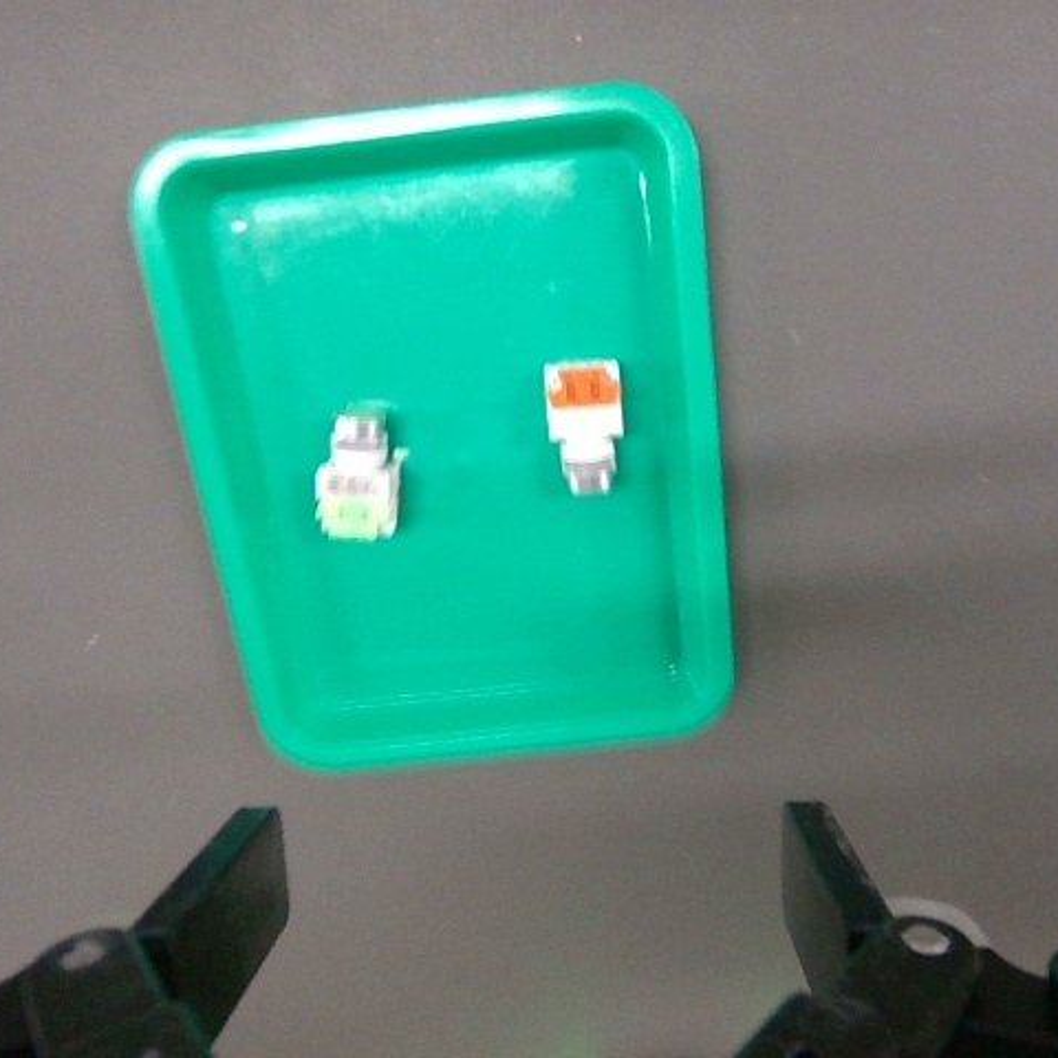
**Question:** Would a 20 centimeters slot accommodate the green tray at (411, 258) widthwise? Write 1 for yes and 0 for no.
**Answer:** 0

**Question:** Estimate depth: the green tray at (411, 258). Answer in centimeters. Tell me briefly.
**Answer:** The camera is 43 centimeters from the green tray at (411, 258).

